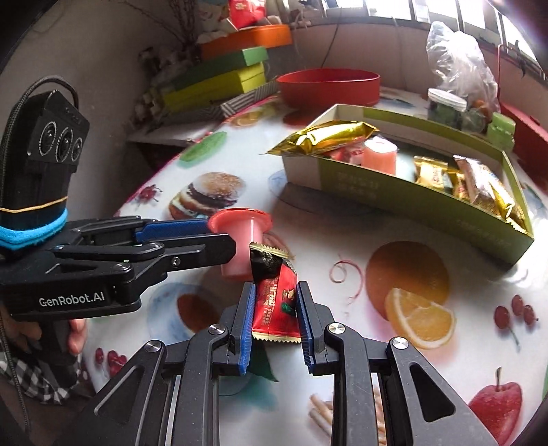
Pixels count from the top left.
How much distance separates the camera from the box located at (411, 191)? Report lengths in centimeters.
12.9 centimetres

am i right that the point at (427, 101) is further from camera than the point at (309, 346)
yes

How far does the box located at (411, 191) sit from the point at (286, 273)? Report lengths in centimeters.
10.8 centimetres

More than 6 centimetres between the camera and the point at (286, 273)?
yes

Taking the point at (264, 347) as the closer one, how much farther is the point at (370, 212)? Report lengths in centimeters.
4.4 centimetres

From the camera, how far is the point at (231, 367)? Report lengths in centimeters.
6.5 centimetres

Could you work out the distance between the point at (231, 367) and the point at (306, 110)? Report lengths in centimeters.
38.9 centimetres

